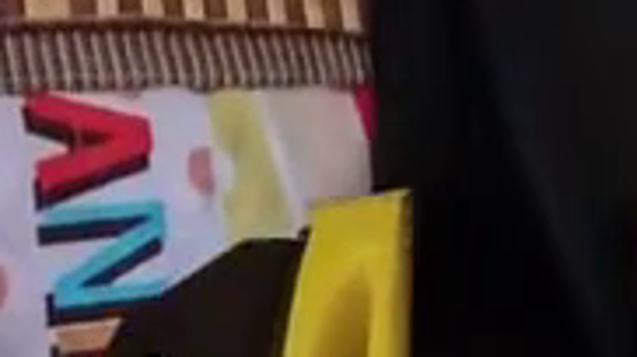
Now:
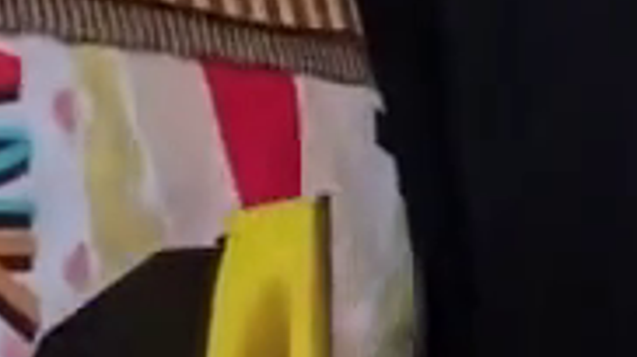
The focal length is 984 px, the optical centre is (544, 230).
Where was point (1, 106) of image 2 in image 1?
[130, 178]
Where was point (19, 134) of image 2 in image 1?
[152, 207]
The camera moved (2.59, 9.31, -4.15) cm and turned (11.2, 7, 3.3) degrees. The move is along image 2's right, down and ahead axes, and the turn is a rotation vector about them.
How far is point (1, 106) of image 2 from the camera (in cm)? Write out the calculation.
Same point in image 1: (130, 178)
Lens distortion: too large to triangulate
Estimated depth ≈ 31.9 cm
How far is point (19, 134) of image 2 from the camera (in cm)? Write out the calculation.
Same point in image 1: (152, 207)
Lens distortion: too large to triangulate
Estimated depth ≈ 32.3 cm
